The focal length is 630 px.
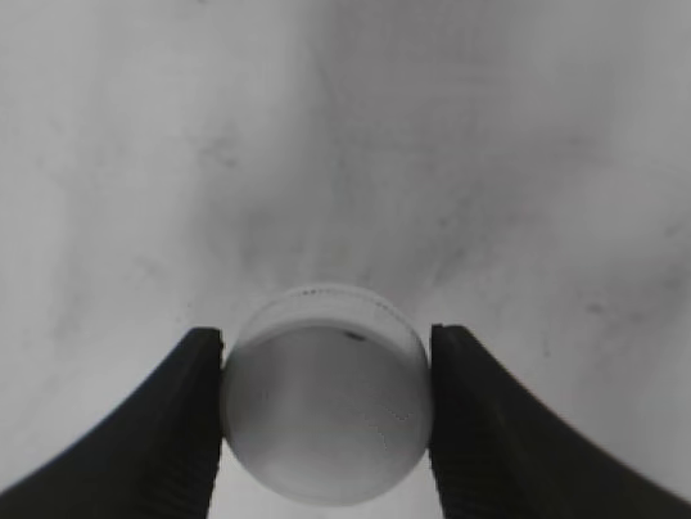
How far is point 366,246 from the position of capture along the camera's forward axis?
0.137 meters

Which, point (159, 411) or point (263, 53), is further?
point (263, 53)

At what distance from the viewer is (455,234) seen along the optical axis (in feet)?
0.448

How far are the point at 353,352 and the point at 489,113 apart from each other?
60mm

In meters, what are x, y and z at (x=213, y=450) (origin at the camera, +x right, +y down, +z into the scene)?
(-0.023, 0.033, 0.109)

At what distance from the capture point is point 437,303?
0.139m

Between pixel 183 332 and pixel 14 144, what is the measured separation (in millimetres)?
53

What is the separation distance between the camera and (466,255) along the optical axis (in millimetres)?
137

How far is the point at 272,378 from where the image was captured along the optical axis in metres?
0.107

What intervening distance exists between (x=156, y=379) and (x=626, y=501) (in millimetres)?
65

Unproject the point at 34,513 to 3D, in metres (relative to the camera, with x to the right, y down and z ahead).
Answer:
(-0.032, 0.026, 0.065)

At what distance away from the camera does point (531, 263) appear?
0.138 meters

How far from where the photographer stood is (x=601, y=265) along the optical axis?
5.44 inches

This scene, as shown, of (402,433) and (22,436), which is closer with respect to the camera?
(402,433)

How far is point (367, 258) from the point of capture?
0.137m

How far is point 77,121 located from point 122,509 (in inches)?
3.59

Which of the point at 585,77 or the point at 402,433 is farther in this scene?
the point at 585,77
